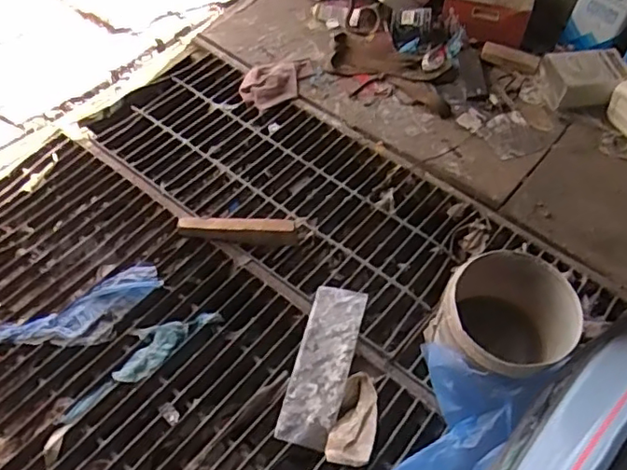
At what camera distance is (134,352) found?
1377 mm

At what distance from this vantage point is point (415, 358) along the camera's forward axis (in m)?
1.37

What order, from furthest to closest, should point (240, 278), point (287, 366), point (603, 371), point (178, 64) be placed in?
point (178, 64)
point (240, 278)
point (287, 366)
point (603, 371)

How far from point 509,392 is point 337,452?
37.6 centimetres

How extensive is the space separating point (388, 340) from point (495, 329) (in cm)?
24.9

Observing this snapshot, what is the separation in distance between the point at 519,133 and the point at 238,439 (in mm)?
1260

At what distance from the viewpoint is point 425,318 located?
1.44 meters

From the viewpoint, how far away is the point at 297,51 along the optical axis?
6.735 ft

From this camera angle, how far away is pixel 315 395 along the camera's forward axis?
131.7cm

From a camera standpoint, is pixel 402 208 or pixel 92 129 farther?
pixel 92 129

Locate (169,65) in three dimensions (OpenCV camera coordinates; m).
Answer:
(-0.501, -0.589, 2.039)

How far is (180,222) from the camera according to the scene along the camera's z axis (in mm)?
1563

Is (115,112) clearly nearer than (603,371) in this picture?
No

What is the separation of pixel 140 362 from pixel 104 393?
4.03 inches

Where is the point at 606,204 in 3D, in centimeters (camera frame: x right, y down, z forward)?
(83.2, -8.6, 166.9)

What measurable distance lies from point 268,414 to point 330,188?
2.201 feet

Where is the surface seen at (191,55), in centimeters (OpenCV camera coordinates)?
(-42.2, -62.2, 203.2)

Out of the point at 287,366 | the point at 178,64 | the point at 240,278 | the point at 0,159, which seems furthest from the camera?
the point at 178,64

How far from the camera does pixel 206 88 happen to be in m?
1.93

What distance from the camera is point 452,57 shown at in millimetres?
2014

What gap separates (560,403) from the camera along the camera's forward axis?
751 millimetres

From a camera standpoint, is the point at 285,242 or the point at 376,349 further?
the point at 285,242

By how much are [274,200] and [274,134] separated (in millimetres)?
254
